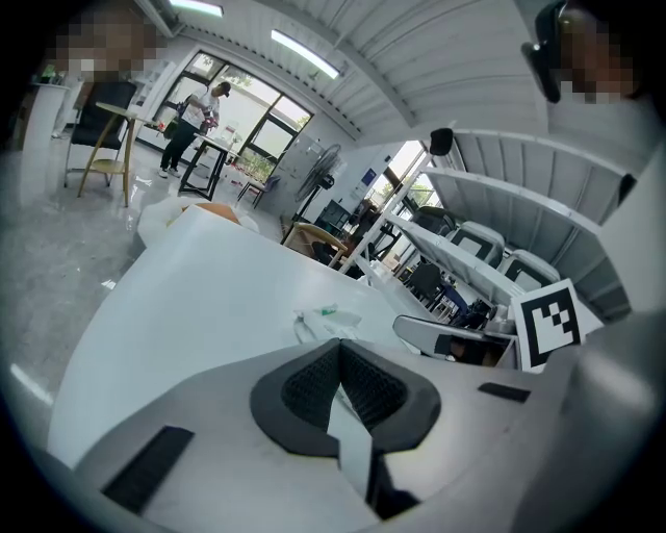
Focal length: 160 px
Prompt: Out of the spot at x=253, y=173 and the spot at x=360, y=284, which is closer in? Reply in plain English.
Response: In the comparison between the spot at x=253, y=173 and the spot at x=360, y=284, the closer to the camera is the spot at x=360, y=284.

Prompt: Out of the spot at x=361, y=167 and the spot at x=471, y=174, which is closer in? Reply in plain English.
Response: In the comparison between the spot at x=361, y=167 and the spot at x=471, y=174, the closer to the camera is the spot at x=471, y=174.

Prompt: Out of the spot at x=372, y=136 and the spot at x=393, y=155, which is closer in? Reply in plain English.
Response: In the comparison between the spot at x=372, y=136 and the spot at x=393, y=155, the closer to the camera is the spot at x=372, y=136.

Prompt: distance camera the spot at x=277, y=248
Measure in m. Reply in plain English.
Response: The spot at x=277, y=248 sits 0.38 meters from the camera.

Prompt: From the spot at x=471, y=174, how far is the spot at x=372, y=136? Measure in m. Reply in plain English.
Response: The vector from the spot at x=471, y=174 to the spot at x=372, y=136 has a length of 3.23 meters.

